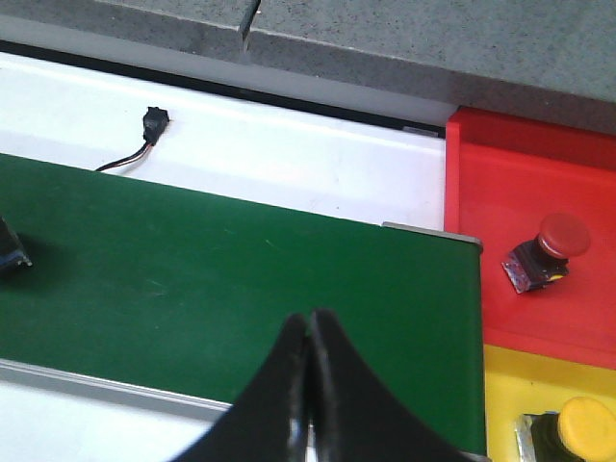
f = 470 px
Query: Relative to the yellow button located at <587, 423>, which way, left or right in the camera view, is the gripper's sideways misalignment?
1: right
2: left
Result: 2
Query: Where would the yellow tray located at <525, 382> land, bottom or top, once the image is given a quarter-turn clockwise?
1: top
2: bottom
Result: 2
